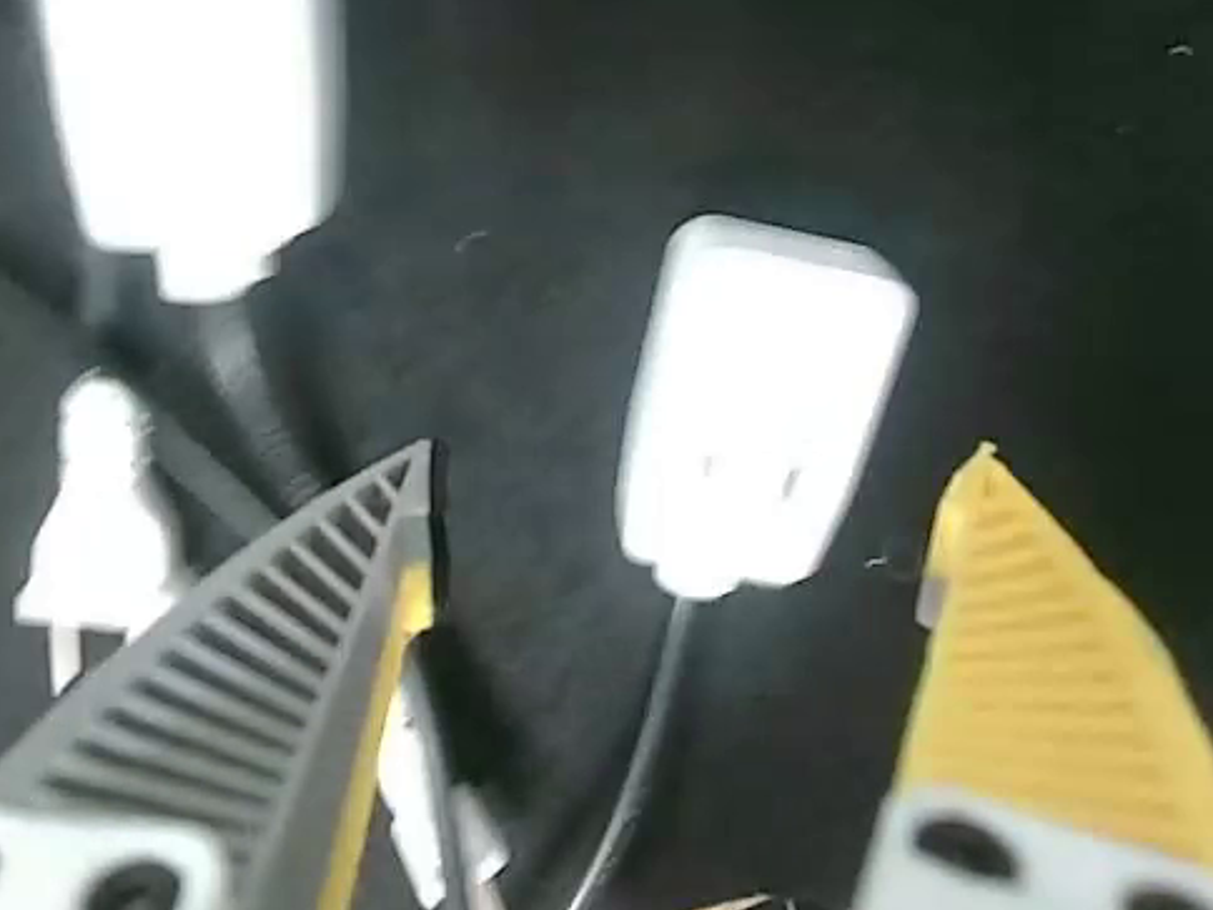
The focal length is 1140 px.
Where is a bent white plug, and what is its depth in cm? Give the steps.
Position in the image: (106, 552)
Endpoints: (40, 524), (180, 555)
Apparent size = sqrt((180 - 40)^2 + (555 - 524)^2) = 143 px
Real size ≈ 2.2 cm
Depth = focal length * real size / apparent size = 1140 * 2.2 / 143 = 17.5 cm
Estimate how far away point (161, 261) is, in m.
0.172
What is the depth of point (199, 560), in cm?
18.9
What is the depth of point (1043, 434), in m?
0.177
